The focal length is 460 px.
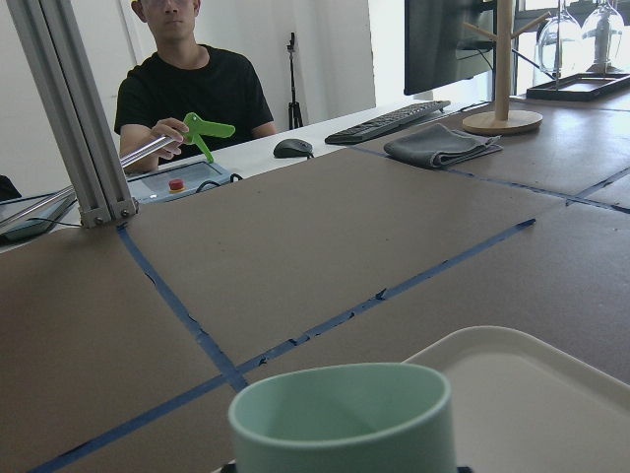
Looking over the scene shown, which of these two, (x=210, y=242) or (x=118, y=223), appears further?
(x=118, y=223)

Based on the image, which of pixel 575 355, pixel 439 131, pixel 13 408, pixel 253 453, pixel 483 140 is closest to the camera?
pixel 253 453

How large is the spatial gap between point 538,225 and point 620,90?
27.57 inches

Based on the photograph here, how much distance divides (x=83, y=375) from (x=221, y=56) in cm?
138.4

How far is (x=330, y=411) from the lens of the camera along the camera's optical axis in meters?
0.163

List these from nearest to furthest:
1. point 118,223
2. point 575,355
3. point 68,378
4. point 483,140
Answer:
point 575,355 < point 68,378 < point 118,223 < point 483,140

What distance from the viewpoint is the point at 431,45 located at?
100.0 cm

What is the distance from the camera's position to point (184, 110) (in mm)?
1459

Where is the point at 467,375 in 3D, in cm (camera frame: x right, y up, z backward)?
(8.9, -8.0, -26.9)

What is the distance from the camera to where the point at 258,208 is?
58.5 centimetres

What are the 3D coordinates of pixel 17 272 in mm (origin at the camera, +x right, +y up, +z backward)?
(-328, -37, -502)

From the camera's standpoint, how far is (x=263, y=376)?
0.297m

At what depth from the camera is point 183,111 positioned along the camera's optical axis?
4.786ft

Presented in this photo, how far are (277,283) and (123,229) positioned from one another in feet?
0.899

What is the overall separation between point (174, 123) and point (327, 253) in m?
0.737

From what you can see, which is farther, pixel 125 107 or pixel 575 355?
pixel 125 107

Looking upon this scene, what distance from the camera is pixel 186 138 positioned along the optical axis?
3.480 ft

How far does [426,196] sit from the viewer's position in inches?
21.42

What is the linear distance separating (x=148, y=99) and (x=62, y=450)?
1.339 m

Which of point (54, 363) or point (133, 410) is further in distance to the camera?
point (54, 363)

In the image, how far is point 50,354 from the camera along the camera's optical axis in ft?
1.154

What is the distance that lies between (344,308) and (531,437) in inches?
6.32

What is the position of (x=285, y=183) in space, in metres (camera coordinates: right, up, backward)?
(-0.043, 0.080, -0.664)
